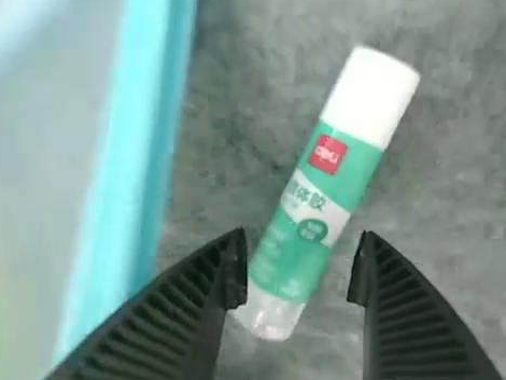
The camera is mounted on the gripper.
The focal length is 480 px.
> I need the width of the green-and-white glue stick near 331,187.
2.0 centimeters
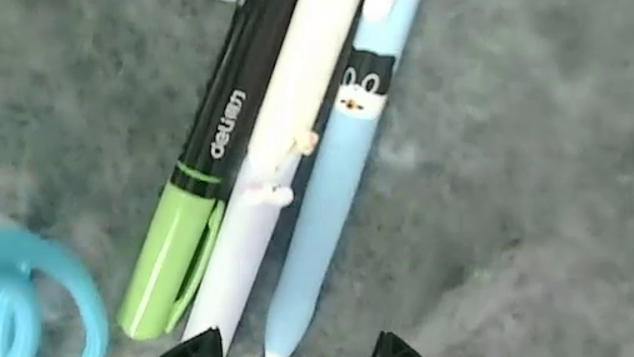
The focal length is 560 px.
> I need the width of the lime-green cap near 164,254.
1.5 centimeters
